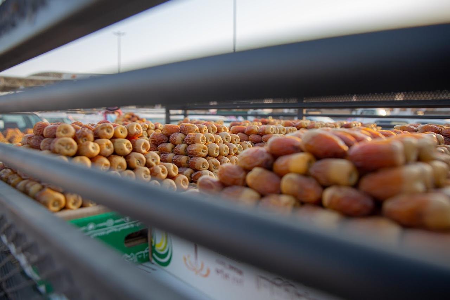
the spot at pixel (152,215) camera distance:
18.7 centimetres
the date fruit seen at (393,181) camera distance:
25.1 centimetres
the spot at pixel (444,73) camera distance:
16.6 centimetres
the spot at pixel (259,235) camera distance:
17.4 centimetres
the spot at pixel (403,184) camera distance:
24.8 centimetres
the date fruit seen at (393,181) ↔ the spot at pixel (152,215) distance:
14.4 centimetres
